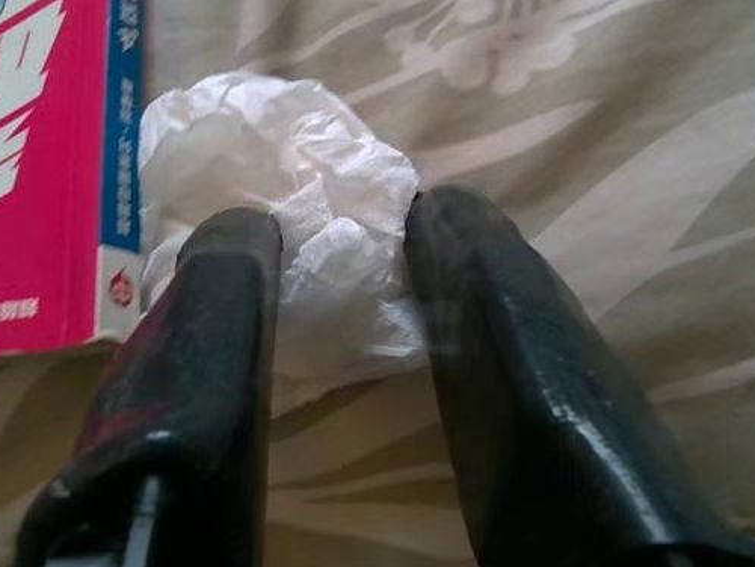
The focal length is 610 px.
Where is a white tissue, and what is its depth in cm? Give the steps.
Location: (271, 142)
Edges: (275, 79), (286, 408)
Span in pixels = sqrt((286 - 275)^2 + (408 - 79)^2) = 329 px
True span ≈ 6.3 cm
Depth = focal length * true span / span in pixels = 610 * 6.3 / 329 = 11.7 cm
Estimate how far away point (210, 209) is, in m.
0.117
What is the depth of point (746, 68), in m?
0.100
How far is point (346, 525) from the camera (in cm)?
11.2
